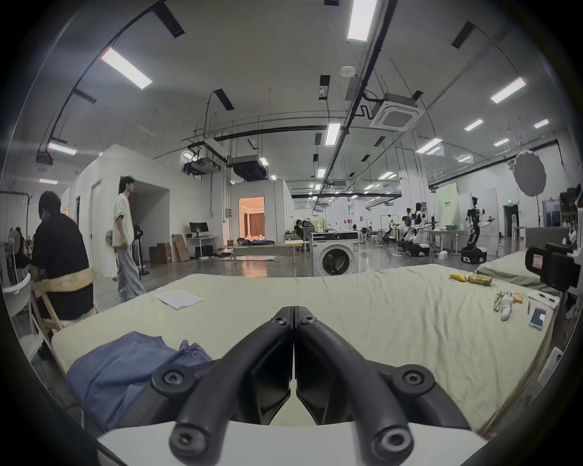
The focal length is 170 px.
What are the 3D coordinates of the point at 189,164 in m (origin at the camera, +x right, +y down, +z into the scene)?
(-3.793, -2.528, 5.287)

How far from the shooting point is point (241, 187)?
704.9 centimetres

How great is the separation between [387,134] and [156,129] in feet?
33.776

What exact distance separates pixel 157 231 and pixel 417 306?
624.4 centimetres

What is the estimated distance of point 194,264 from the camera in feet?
14.848

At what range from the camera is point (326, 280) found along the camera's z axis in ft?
3.430

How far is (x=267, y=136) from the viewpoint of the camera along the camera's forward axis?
7060 mm

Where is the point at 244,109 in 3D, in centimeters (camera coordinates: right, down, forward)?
(-170.7, -444.6, 500.7)

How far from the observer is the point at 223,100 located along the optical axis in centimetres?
432.3

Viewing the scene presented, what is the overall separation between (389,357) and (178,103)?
23.463ft

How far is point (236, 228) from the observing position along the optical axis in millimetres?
7066

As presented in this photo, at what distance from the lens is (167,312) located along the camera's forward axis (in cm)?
52.5

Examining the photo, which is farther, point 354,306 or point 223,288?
point 223,288

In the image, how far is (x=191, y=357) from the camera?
1.008 feet

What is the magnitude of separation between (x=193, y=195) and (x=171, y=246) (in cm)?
211.2

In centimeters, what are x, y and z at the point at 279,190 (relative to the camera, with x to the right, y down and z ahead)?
(-51.5, -179.5, 705.9)

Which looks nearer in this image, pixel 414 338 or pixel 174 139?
pixel 414 338

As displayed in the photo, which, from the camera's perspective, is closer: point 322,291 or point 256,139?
point 322,291

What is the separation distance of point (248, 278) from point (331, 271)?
1.307 m

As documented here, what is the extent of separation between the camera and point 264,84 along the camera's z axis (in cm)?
387.9

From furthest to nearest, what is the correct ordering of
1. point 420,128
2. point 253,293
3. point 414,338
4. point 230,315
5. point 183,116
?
point 420,128, point 183,116, point 253,293, point 230,315, point 414,338

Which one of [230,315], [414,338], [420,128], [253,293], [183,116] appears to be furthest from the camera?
[420,128]

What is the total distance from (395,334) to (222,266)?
4.639 m
